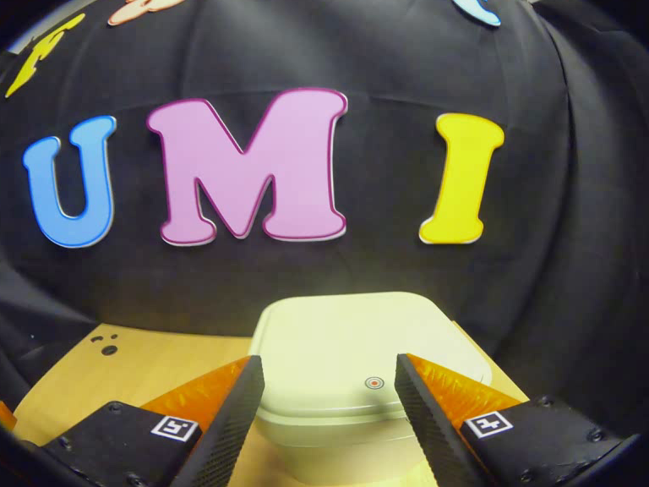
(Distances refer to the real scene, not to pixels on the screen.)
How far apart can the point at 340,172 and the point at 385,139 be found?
10.2cm

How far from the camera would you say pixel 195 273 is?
0.505m

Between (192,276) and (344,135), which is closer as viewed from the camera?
(344,135)

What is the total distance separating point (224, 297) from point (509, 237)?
0.656 m

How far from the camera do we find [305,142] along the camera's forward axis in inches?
16.24

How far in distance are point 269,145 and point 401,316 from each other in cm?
34.6

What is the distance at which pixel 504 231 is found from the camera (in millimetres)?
514

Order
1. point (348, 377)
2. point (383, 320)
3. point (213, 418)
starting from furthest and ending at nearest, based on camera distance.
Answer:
point (383, 320), point (348, 377), point (213, 418)

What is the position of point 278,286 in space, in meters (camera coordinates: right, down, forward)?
(-0.092, 0.097, 0.536)

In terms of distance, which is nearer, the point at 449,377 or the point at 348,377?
the point at 449,377

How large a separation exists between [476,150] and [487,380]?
1.487ft

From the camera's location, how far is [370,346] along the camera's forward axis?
0.712 ft

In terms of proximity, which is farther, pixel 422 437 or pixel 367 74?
pixel 367 74

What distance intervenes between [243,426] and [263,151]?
0.418m

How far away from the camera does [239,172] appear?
42.2cm

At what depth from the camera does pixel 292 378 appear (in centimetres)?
17.7

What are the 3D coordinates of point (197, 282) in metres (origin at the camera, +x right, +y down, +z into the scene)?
(-0.264, 0.092, 0.517)

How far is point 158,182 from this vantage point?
408 millimetres

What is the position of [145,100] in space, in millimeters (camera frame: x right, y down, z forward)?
(-315, -288, 336)

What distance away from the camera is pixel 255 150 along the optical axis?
1.343 feet

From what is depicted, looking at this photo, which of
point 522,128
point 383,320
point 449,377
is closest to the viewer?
point 449,377

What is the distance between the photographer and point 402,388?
4.73 inches

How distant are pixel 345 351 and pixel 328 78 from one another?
1.441 ft
